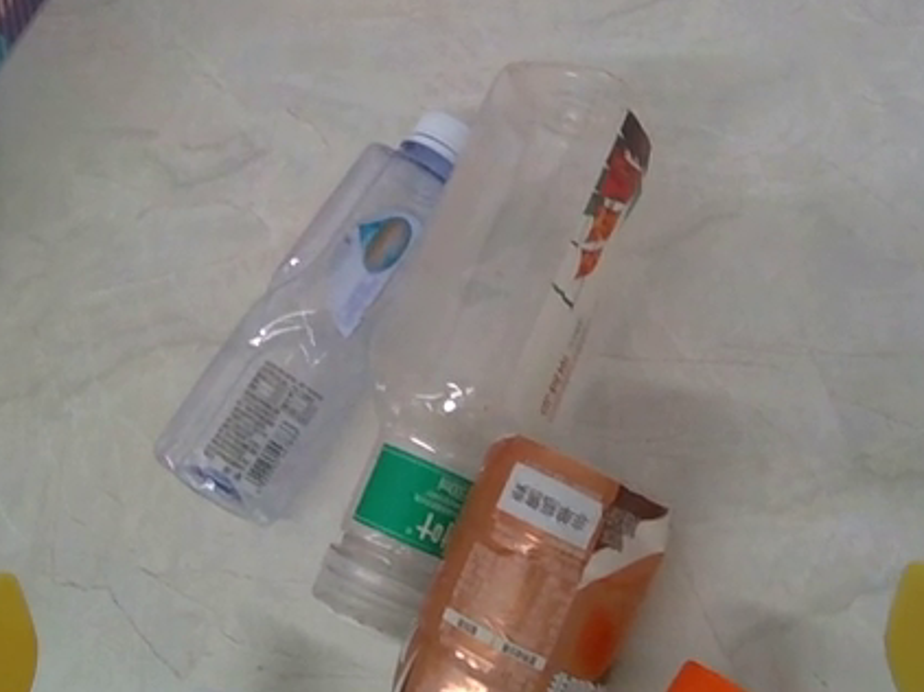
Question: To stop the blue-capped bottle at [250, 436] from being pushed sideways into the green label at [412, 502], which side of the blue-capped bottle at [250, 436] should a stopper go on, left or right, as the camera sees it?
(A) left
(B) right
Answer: (B) right

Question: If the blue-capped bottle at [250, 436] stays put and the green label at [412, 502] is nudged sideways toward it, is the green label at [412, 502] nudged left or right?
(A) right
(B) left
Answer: (B) left

